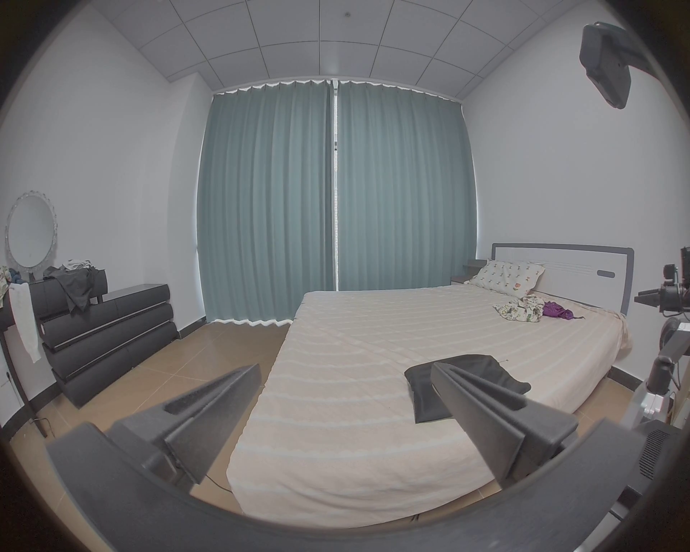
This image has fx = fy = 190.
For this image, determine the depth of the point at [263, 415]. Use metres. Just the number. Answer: 0.332
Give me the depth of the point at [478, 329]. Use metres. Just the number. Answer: 0.750
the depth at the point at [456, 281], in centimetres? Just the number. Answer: 202.7
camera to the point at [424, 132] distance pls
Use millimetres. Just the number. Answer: 1787
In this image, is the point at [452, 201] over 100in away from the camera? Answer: no
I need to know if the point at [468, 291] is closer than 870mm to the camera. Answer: no
